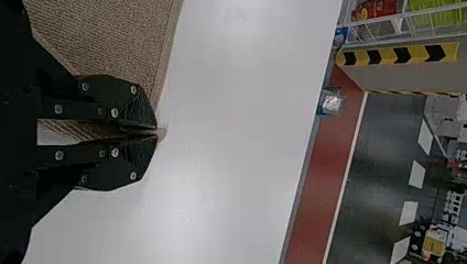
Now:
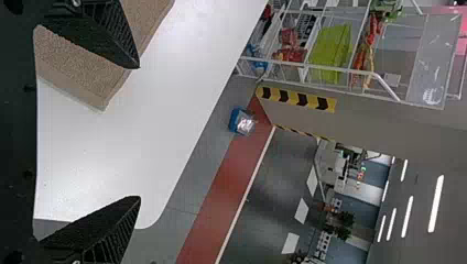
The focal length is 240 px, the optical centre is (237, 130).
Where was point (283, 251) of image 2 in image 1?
[401, 222]
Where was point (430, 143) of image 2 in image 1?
out of view
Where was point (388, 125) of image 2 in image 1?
out of view
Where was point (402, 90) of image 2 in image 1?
out of view
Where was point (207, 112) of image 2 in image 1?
[296, 170]
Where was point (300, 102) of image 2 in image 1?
[399, 59]
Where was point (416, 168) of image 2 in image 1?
out of view
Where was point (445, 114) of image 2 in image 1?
out of view
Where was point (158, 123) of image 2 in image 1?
[235, 224]
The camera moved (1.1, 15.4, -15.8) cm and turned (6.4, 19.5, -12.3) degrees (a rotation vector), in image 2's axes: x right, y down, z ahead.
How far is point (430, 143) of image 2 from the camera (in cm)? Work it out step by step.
Same point in image 1: out of view, so can't triangulate
Depth: about 196.6 cm
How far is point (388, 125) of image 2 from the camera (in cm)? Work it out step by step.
Same point in image 1: out of view, so can't triangulate
Depth: about 200.2 cm
